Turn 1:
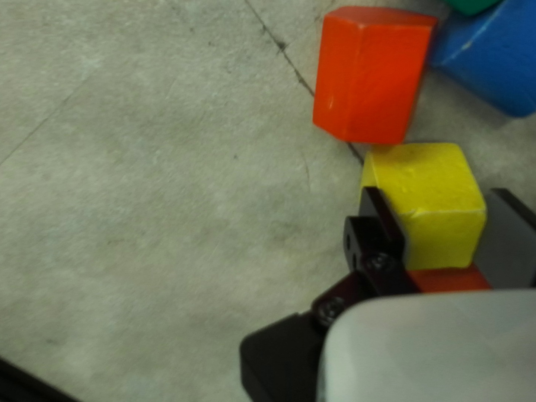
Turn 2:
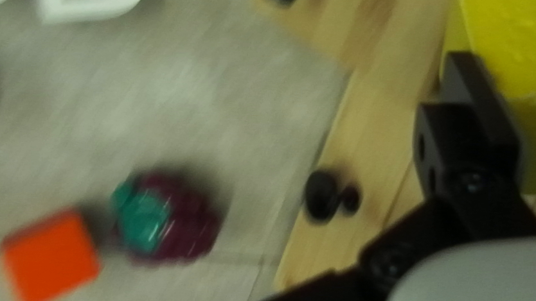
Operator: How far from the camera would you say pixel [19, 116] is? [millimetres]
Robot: 343 mm
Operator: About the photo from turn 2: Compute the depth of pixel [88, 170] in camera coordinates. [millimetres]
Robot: 372 mm
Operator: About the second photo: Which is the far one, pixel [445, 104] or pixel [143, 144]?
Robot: pixel [143, 144]
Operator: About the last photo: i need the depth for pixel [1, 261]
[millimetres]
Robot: 373 mm
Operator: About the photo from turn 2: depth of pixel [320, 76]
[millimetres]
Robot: 410 mm
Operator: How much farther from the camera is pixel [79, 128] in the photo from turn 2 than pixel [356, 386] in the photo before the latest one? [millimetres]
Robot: 293 mm
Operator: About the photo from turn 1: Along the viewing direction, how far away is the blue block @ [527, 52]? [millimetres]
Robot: 128 mm
